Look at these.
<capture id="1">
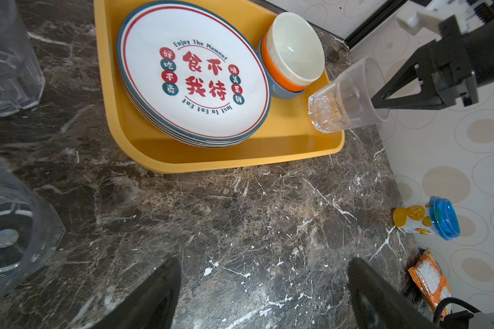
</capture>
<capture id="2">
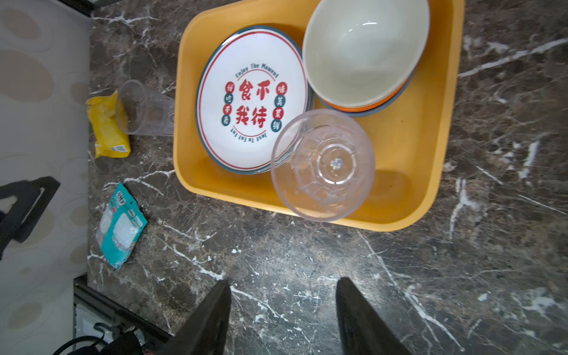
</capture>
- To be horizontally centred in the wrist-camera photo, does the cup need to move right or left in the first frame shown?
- Left
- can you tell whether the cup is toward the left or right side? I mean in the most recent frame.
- Left
